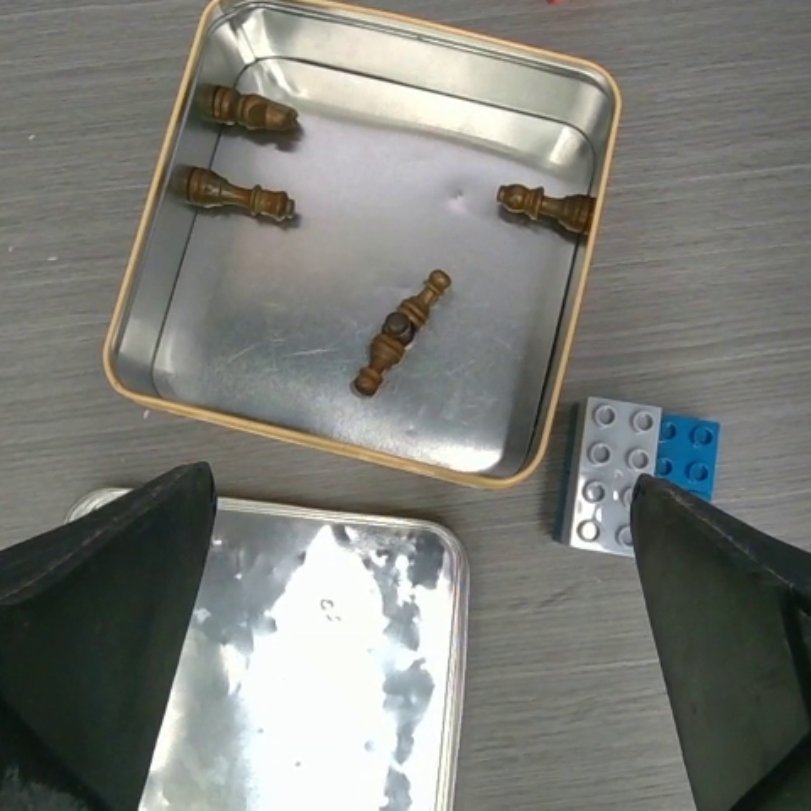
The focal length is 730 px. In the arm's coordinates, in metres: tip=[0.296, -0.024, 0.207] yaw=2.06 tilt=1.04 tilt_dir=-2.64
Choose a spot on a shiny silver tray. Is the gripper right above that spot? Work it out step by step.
Shiny silver tray: pixel (315, 700)
Spot straight below the gripper: (435, 508)
Gap right in the picture ≈ -0.054 m
Gap up in the picture ≈ -0.086 m
Picture right, in the arm's axes = (cos(yaw), sin(yaw)) = (cos(2.06), sin(2.06)) = (-0.470, 0.883)
Picture up, in the arm's axes = (-sin(yaw), cos(yaw)) = (-0.883, -0.470)
Move = gap right × picture right + gap up × picture up = -0.054 × (-0.470, 0.883) + (-0.086) × (-0.883, -0.470) = (0.101, -0.007) m
Target = tip + move = (0.296, -0.024) + (0.101, -0.007) = (0.397, -0.031) m
Length of the move = √(0.101² + (-0.007)²) = 0.101 m
Lined up (within 0.02 m)? 0.101 ≥ 0.02, so no
